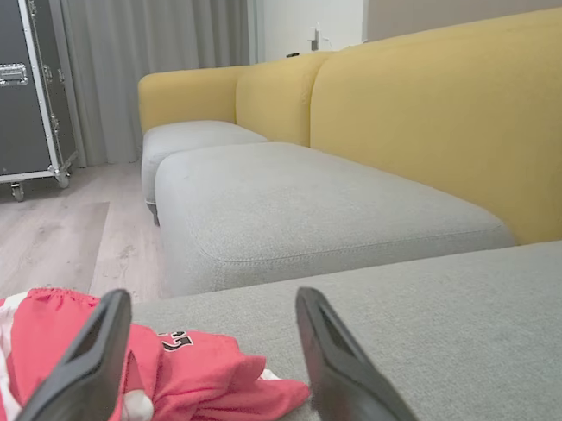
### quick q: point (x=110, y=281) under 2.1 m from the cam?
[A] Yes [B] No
[A]

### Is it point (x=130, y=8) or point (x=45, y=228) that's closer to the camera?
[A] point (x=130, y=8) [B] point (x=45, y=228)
[B]

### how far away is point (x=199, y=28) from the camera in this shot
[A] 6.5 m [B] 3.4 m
[B]

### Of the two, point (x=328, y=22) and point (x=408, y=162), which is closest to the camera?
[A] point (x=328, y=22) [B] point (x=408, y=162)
[B]

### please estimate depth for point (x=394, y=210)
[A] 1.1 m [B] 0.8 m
[B]

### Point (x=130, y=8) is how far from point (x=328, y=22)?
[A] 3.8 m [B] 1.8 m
[B]

